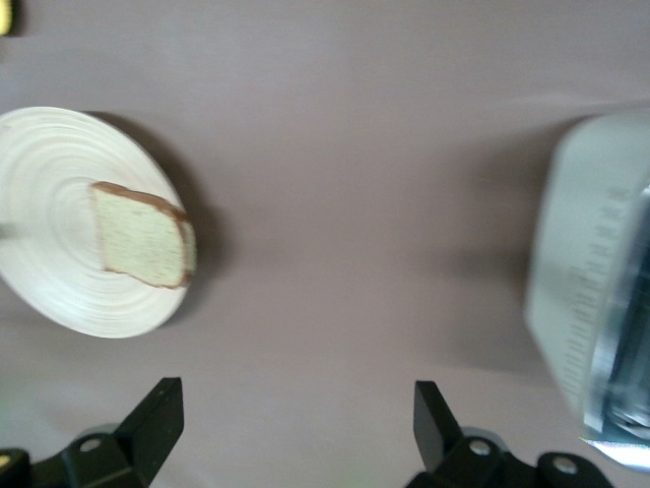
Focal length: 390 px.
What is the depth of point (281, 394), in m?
0.557
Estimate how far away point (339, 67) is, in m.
0.391
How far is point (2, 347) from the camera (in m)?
0.630
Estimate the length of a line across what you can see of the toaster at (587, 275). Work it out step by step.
True size ≈ 26.1 cm
Edges: (587, 120), (587, 442)
Size in pixels = 442 - 120 = 322 px
